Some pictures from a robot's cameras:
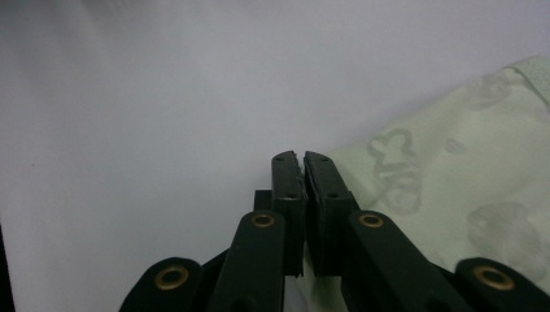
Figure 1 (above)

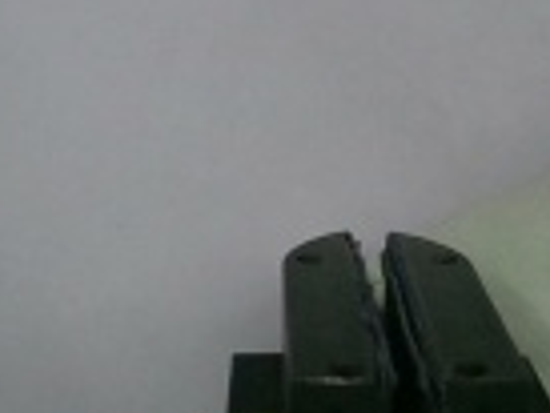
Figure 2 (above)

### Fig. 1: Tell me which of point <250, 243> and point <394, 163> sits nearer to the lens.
point <250, 243>

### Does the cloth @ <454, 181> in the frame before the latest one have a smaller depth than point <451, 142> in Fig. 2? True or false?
true

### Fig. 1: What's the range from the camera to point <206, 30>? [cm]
16.3 centimetres

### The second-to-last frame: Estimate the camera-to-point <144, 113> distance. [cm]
13.8 centimetres

